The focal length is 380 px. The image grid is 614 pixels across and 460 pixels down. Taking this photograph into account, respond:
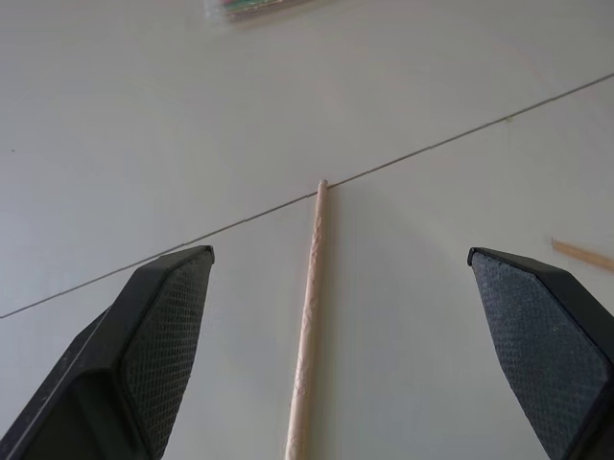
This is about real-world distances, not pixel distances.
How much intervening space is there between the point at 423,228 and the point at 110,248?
16.0cm

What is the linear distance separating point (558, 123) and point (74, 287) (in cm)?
26.7

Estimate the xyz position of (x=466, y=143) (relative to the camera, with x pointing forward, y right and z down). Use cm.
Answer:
(20.3, 8.5, -4.8)

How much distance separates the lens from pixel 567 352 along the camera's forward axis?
0.06 meters

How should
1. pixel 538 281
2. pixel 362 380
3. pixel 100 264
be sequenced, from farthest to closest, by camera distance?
pixel 100 264 > pixel 362 380 > pixel 538 281

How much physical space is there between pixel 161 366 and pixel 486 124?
0.668 feet

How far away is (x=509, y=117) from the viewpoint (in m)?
0.21

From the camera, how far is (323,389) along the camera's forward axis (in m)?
0.15

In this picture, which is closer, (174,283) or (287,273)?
(174,283)

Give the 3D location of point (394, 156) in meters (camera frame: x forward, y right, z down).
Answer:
(0.203, 0.047, -0.040)

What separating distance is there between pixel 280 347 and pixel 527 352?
0.344 feet

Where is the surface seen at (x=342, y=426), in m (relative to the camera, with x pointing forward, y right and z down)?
(0.147, 0.014, 0.076)

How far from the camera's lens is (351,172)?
0.661ft

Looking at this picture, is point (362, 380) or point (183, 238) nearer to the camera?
point (362, 380)

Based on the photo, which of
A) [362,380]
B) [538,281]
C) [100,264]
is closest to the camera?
[538,281]

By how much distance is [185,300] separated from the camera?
0.08 metres

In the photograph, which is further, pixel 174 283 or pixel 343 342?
pixel 343 342

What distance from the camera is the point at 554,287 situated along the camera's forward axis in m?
0.07

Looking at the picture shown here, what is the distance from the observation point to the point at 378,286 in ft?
0.56

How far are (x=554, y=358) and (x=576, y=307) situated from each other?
10 millimetres

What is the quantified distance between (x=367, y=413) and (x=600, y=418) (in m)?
0.10

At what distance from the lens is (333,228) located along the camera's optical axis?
0.19m

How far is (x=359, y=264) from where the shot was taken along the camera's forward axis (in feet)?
0.58
